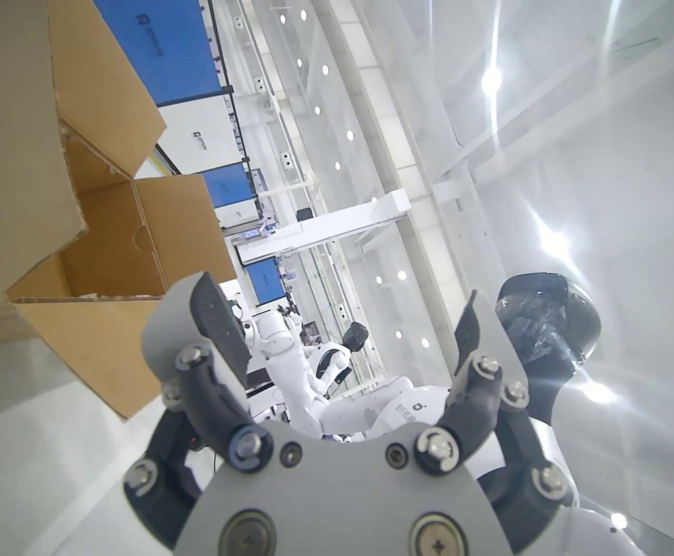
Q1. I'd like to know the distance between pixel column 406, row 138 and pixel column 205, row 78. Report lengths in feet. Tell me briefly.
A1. Just about 12.9 ft.

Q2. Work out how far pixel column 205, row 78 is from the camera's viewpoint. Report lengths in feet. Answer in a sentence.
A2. I'd estimate 7.6 ft.

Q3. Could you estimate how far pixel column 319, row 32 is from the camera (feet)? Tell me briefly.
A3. Somewhere near 17.1 ft.

